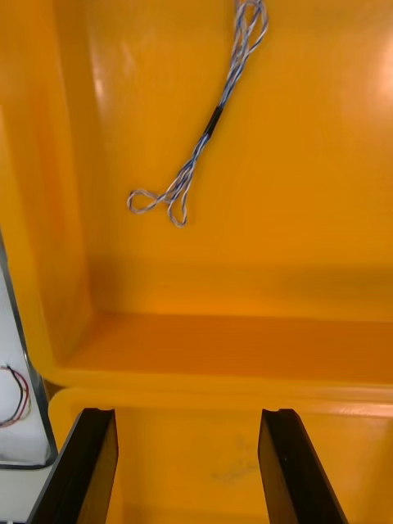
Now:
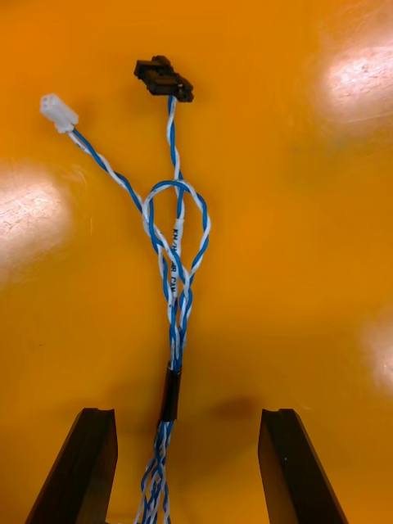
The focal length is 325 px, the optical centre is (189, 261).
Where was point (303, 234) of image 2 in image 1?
[307, 56]
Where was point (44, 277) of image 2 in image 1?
[175, 32]
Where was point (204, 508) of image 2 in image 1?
[202, 205]
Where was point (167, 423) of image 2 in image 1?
[205, 138]
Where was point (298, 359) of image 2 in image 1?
[280, 129]
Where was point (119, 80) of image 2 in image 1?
out of view
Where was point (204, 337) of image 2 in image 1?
[239, 98]
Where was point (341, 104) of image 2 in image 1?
out of view
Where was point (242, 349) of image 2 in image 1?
[255, 112]
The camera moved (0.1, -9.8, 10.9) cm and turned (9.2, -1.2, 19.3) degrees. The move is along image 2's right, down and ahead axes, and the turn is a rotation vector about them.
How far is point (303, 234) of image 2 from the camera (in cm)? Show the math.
In image 1: (307, 56)
Lens distortion: small
Without the rotation = (307, 56) rotated by (-9.2, 1.2, -19.3) degrees = (244, 96)
Parallax in y = 96 - 234 = -138 px
Pixels from centre = 96 - 261 = -165 px
Depth = (focal length × move down - pixels from centre × move ahead) / parallax = (325 × (-9.8) - (-165) × 10.9) / (-138) = (-3185 - (-1798.5)) / (-138) = -1386.5 / (-138) = 10.0 cm
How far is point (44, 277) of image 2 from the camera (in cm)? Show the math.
In image 1: (175, 32)
Lens distortion: too large to triangulate
Estimated depth ≈ 9.8 cm
